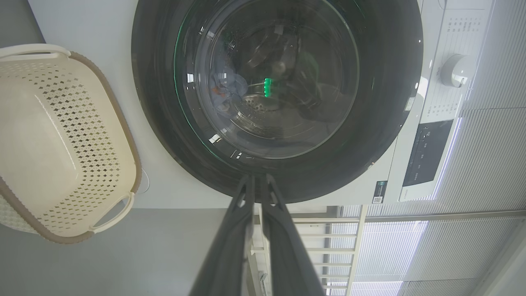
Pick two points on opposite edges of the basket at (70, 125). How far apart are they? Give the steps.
Actual size ≈ 31.3 cm
Endpoints: (70, 52), (70, 243)
Size in the image = 243 − 52 = 191 px
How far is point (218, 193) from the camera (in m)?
0.50
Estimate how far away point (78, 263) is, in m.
0.46
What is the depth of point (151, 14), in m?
0.34
